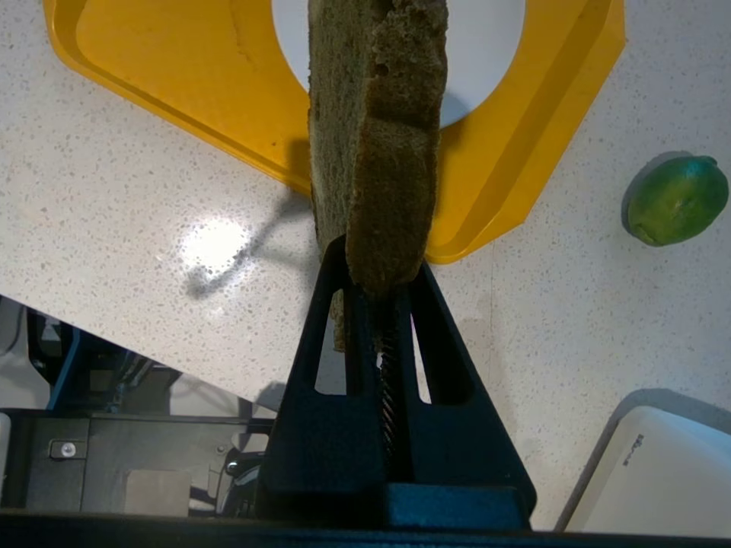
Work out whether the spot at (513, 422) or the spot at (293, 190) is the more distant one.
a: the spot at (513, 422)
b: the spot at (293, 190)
a
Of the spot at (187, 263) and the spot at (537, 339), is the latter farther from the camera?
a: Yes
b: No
a
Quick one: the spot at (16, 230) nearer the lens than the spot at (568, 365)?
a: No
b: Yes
b
